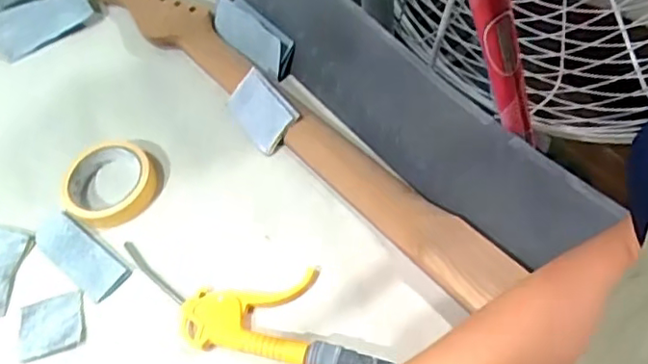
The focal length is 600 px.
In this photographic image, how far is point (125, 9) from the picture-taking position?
77.2 cm

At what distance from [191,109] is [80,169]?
0.137 m

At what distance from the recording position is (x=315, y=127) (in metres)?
0.637

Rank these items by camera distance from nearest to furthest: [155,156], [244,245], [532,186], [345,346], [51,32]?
[532,186], [345,346], [244,245], [155,156], [51,32]

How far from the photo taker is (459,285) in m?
0.525

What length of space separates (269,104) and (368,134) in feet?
0.380

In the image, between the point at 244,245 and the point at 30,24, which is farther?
the point at 30,24

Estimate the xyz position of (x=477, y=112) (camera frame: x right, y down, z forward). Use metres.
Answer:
(0.124, -0.057, 0.488)

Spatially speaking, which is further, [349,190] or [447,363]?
[349,190]

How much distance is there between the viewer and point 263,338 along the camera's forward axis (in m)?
0.525

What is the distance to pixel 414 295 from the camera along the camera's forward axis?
540 mm

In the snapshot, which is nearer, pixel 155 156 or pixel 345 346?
pixel 345 346

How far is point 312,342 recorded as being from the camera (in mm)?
519

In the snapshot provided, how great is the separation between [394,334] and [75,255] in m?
0.323

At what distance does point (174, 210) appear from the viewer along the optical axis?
629 mm

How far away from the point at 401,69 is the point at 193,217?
0.850ft

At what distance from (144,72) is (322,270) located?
352 millimetres

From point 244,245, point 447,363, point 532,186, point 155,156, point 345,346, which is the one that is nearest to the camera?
point 447,363

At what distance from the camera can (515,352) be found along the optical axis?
34.6 cm

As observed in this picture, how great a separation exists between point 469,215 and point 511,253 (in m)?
0.050

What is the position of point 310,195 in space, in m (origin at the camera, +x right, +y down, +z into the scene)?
(-0.014, 0.014, 0.614)

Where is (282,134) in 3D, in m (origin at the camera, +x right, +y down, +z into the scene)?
(-0.044, -0.050, 0.640)

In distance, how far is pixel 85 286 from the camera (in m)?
0.586
